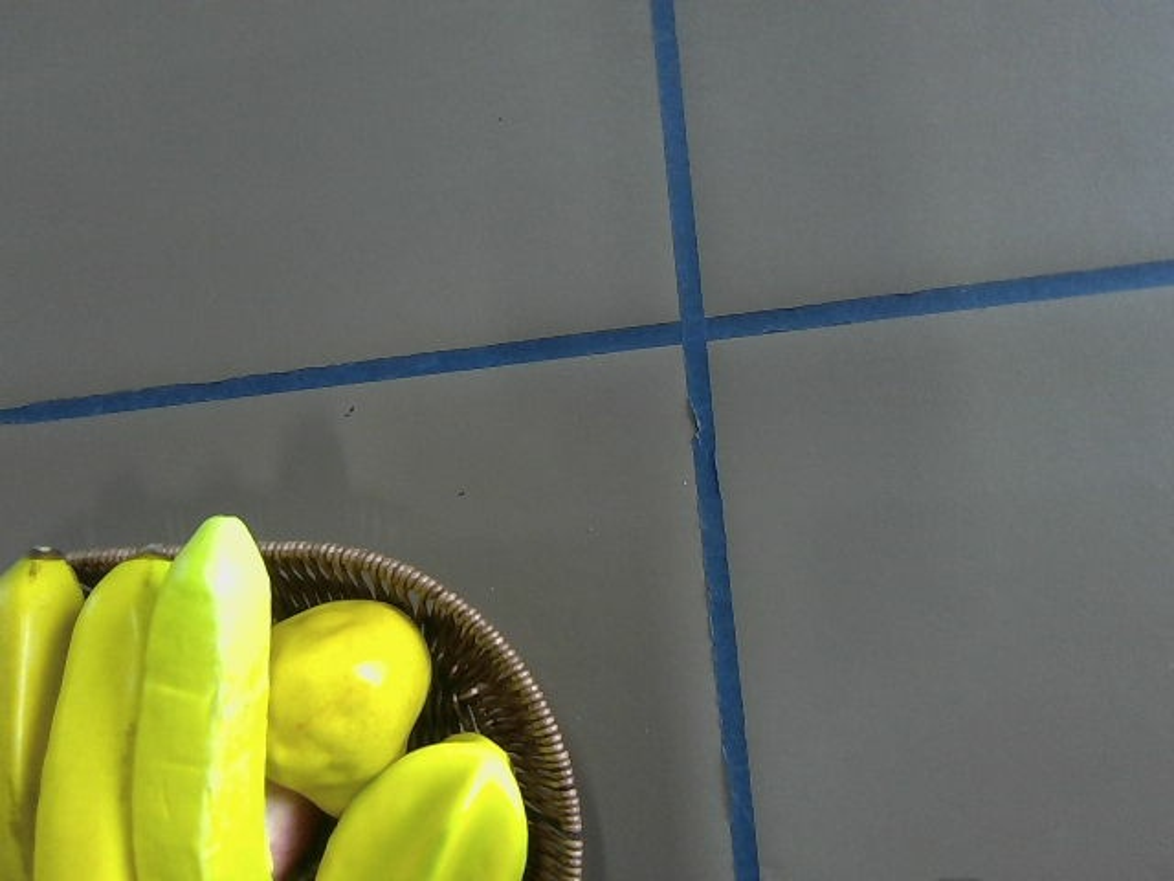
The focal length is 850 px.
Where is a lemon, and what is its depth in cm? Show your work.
Pixel: (349, 659)
Opposite edges: (344, 805), (352, 601)
Apparent size = √((352 - 344)² + (805 - 601)²) = 204 px
Actual size ≈ 7.5 cm
Distance = focal length × actual size / apparent size = 850 × 7.5 / 204 = 31.2 cm
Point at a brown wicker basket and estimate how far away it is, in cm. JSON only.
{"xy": [487, 692], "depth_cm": 35.4}
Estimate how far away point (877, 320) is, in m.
0.354
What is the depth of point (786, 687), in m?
0.355
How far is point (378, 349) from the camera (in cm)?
38.9
